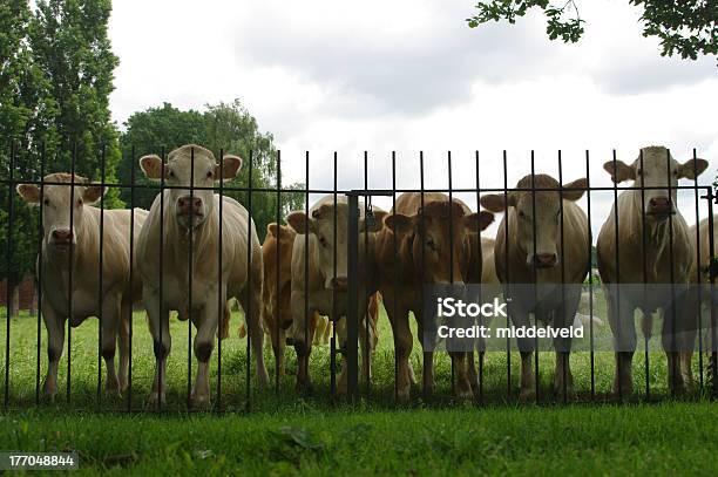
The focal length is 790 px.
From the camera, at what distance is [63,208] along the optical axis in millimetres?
8359

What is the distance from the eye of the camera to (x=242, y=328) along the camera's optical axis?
13477 mm

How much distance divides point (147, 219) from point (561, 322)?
4883mm

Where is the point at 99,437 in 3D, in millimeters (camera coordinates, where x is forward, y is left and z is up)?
(5656, 1865, -1432)

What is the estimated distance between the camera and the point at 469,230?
343 inches

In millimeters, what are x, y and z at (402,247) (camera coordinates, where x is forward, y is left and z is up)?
(8883, -496, -106)

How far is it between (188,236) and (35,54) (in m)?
30.7

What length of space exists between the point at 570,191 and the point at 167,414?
4.84 m

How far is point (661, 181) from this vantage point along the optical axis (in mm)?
8672

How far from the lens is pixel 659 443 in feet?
18.4

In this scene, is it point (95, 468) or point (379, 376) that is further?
point (379, 376)

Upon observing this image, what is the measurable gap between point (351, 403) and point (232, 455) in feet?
8.71

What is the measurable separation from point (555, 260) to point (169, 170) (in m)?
4.12

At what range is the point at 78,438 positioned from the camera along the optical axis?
561 centimetres

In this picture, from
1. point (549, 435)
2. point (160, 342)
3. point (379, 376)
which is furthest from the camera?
point (379, 376)

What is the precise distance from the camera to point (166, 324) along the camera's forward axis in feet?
28.0

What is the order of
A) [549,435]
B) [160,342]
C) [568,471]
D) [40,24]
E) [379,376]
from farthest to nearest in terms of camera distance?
[40,24] > [379,376] > [160,342] > [549,435] > [568,471]

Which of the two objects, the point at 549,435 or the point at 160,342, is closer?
the point at 549,435

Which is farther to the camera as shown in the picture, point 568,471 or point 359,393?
point 359,393

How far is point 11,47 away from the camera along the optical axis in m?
30.3

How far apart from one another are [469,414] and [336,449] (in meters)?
1.87

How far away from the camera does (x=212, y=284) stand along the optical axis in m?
8.45

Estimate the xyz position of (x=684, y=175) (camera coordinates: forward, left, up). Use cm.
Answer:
(915, -378, 74)
